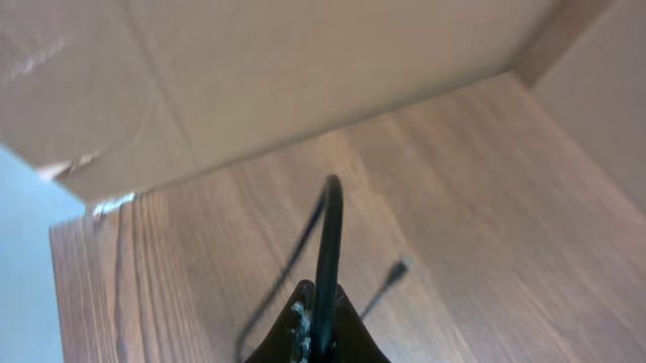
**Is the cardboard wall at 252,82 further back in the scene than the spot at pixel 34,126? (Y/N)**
Y

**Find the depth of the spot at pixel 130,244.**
16.8 inches

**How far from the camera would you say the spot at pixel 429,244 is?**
18.2 inches

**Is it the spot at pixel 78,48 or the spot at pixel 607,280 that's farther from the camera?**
the spot at pixel 607,280

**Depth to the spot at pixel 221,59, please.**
13.1 inches

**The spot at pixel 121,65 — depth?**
11.2 inches

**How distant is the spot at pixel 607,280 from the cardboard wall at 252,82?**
21.8 inches

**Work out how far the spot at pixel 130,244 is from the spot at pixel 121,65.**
9.6 inches

